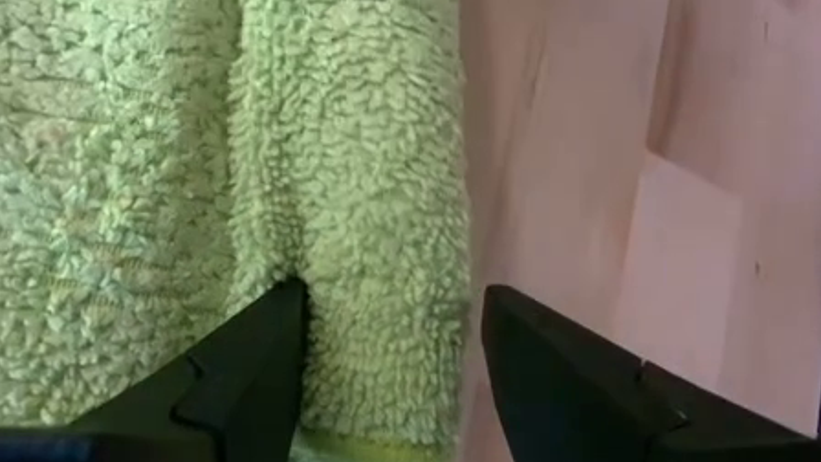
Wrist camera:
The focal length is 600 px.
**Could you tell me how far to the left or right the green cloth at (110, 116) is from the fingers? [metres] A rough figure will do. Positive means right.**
-0.05

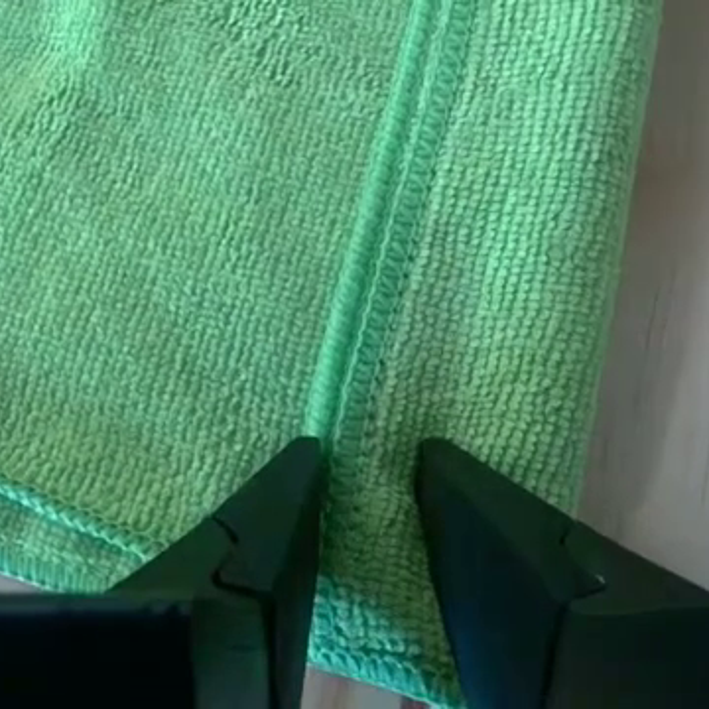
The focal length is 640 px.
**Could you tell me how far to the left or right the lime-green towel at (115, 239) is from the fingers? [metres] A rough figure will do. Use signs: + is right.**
-0.05

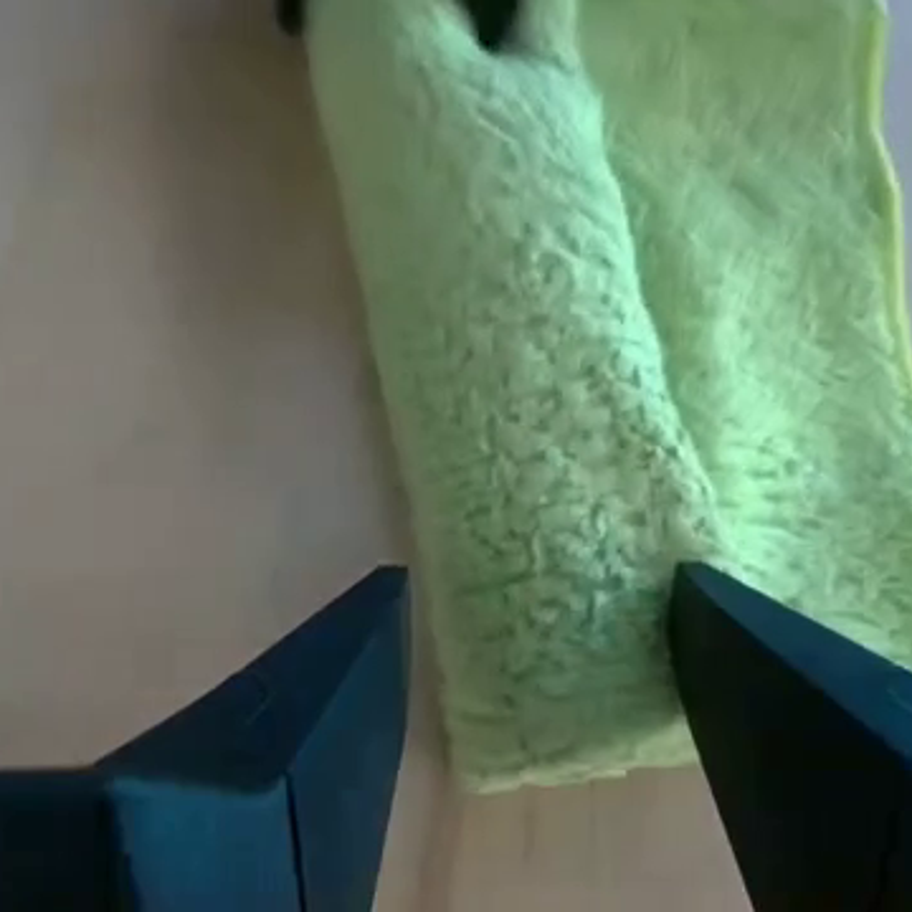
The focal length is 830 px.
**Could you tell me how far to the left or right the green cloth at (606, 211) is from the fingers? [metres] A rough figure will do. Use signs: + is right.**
+0.01

